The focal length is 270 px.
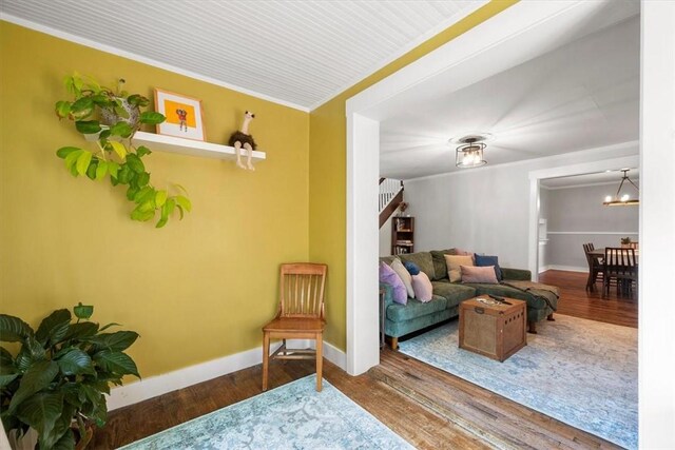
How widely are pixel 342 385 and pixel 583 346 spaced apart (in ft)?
8.86

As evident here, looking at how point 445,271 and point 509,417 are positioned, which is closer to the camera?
point 509,417

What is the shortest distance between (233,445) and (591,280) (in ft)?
22.7

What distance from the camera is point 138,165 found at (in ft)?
5.60

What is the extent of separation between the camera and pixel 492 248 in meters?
5.54

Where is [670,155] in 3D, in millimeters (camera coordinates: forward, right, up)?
(1006, 1232, 258)

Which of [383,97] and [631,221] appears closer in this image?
[383,97]

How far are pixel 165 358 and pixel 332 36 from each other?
268 cm

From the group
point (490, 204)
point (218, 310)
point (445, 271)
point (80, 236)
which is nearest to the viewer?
point (80, 236)

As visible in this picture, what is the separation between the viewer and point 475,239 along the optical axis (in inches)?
229

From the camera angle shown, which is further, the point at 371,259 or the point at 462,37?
the point at 371,259

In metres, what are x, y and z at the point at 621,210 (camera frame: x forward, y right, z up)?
(7.39, 7.73, 0.40)

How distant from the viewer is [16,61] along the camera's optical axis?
166cm

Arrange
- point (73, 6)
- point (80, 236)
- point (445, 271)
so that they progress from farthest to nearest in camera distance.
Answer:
point (445, 271) > point (80, 236) > point (73, 6)

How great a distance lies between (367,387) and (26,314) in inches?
93.1

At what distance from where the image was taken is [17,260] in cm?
167

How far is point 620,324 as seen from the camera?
142 inches

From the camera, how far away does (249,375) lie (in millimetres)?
2379

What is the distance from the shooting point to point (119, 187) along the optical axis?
197cm

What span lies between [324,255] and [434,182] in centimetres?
472

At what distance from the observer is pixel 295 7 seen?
5.12ft

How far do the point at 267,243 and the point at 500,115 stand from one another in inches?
115

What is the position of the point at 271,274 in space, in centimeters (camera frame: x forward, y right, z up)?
(267, -65, -49)
